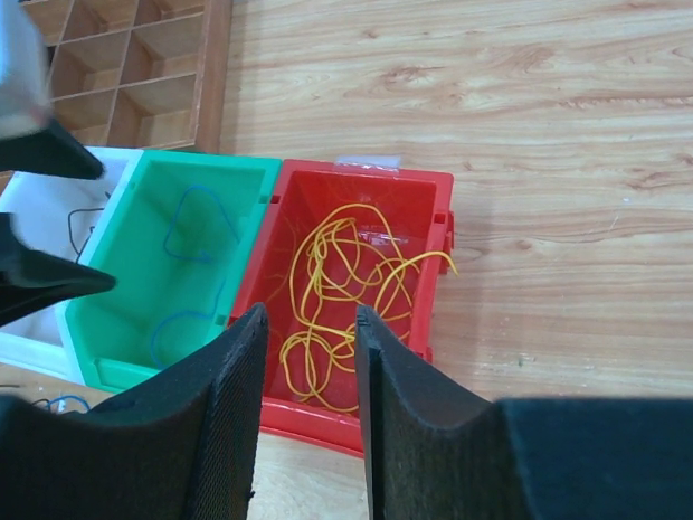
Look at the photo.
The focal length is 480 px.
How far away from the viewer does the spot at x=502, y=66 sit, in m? 0.440 metres, roughly.
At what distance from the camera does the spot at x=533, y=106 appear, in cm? 41.5 centimetres, roughly.
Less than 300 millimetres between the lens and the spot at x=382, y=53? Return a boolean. false
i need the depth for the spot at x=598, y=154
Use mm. The depth is 382 millimetres.
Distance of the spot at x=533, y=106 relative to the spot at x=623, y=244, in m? About 0.143 metres apart.
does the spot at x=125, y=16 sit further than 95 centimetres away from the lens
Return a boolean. false
